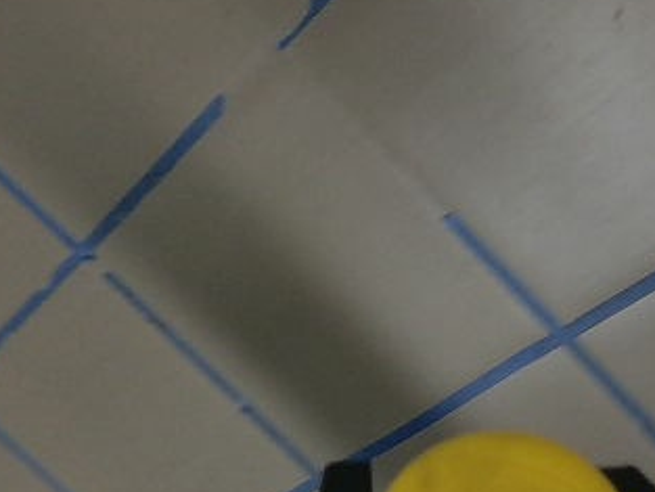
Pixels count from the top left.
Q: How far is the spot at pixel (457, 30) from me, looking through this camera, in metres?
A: 0.50m
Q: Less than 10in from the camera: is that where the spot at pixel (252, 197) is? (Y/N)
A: N
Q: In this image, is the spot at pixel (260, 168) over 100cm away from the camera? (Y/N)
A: N
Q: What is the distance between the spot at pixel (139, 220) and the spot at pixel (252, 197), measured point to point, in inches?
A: 4in
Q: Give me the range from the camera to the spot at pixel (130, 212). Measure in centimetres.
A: 66cm
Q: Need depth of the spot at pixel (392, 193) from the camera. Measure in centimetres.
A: 57cm
